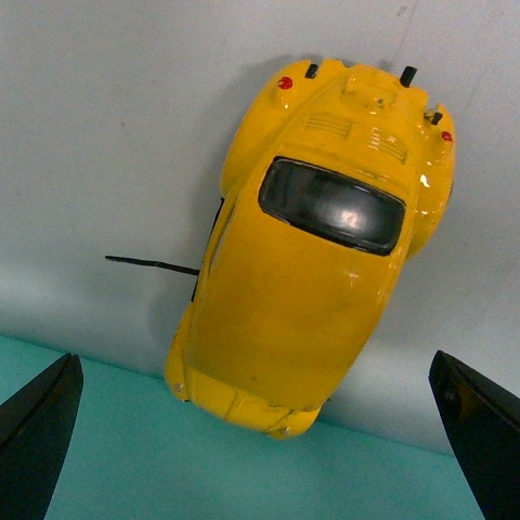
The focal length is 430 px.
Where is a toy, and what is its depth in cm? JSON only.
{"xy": [336, 183], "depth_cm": 7.5}
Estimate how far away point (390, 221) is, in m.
0.07
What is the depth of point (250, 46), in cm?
9.6
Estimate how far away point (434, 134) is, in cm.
8.0
